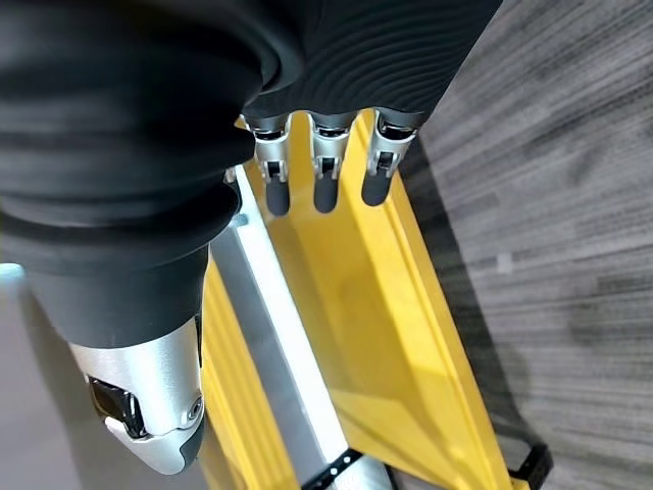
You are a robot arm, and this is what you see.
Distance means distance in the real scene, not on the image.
Between point [508, 360] and point [403, 302], how far is it? Round it. About 26 centimetres.
Find the real distance, not the image one, between point [194, 321] and point [428, 38]. Round it. About 8 centimetres.
What is the depth value of point [646, 154]? Round it. About 39 centimetres.
Tell me how far into the scene point [403, 302] sits, measured from the camera. Round it. About 54 centimetres.
Of point [499, 179] and point [428, 38], which sits deeper in the scene? Point [499, 179].
Would point [508, 360] be more than 100 centimetres from the camera in this shot? Write 1 for yes and 0 for no. 0
how far away is point [194, 321] from the camera in this shot
Round it. About 8 centimetres.
